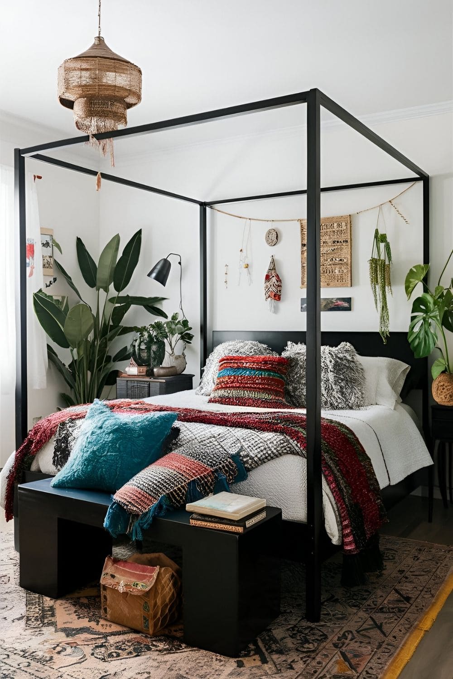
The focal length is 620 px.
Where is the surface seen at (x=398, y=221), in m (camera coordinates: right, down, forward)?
(1.23, -0.85, 4.42)

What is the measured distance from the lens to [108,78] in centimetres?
249

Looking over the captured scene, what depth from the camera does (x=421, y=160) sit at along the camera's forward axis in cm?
435

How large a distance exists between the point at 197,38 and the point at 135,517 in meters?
2.52

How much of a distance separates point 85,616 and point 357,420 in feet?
5.52

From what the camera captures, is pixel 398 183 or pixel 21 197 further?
pixel 398 183

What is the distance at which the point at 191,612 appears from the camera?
7.52 ft

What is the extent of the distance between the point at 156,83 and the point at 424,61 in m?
1.66

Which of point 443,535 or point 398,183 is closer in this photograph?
point 443,535

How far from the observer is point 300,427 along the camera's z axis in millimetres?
2838

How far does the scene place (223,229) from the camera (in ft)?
17.1

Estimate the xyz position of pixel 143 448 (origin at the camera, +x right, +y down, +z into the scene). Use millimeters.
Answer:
(-360, 475, 2691)

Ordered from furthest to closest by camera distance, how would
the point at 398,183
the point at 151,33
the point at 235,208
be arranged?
the point at 235,208 → the point at 398,183 → the point at 151,33

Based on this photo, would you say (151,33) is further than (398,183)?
No

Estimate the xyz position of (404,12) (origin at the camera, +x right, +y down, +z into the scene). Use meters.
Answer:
(0.88, -1.62, 3.05)

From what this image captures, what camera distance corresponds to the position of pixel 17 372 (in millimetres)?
3463

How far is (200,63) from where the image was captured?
3.69 metres

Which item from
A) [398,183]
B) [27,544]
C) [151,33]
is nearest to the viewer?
[27,544]

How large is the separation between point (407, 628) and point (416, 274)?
2.27m

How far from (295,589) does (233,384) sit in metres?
1.53

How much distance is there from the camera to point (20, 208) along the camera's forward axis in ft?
11.4

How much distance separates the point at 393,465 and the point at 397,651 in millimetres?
1272

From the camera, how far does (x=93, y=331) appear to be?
553cm
